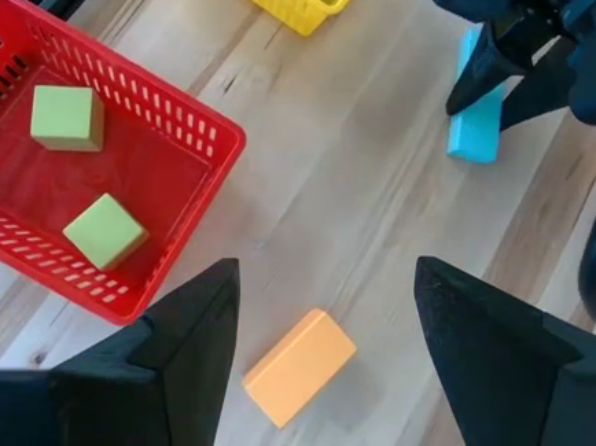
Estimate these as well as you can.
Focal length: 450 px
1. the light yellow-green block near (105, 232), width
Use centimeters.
3.0
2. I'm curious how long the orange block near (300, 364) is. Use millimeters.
60
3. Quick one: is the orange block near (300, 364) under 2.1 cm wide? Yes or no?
No.
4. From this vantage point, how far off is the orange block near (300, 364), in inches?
9.6
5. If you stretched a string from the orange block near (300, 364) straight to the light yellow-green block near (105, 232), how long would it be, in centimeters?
12.7
